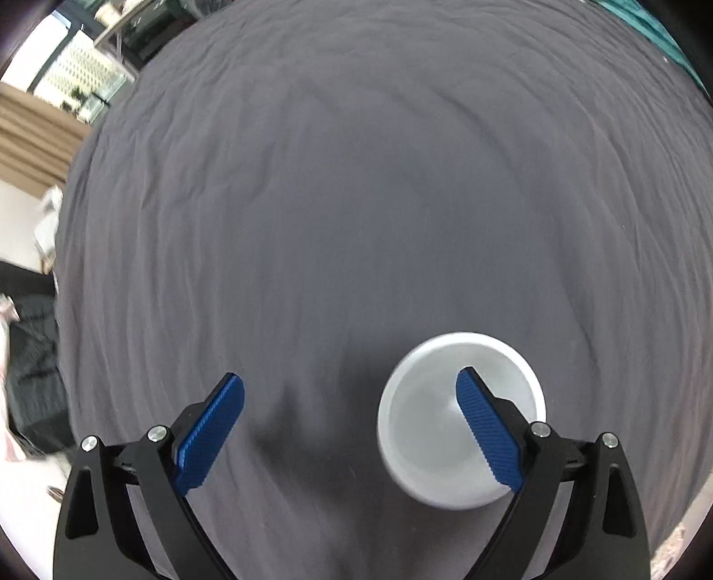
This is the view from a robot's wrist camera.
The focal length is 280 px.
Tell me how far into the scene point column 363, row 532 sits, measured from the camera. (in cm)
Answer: 14.0 cm
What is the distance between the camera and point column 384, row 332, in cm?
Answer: 16.6 cm
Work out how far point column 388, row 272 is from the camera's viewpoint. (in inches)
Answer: 6.8 in
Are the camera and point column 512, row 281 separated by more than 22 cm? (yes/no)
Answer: no
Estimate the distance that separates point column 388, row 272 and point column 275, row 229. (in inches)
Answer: 3.5 in
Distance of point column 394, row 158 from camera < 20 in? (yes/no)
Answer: yes
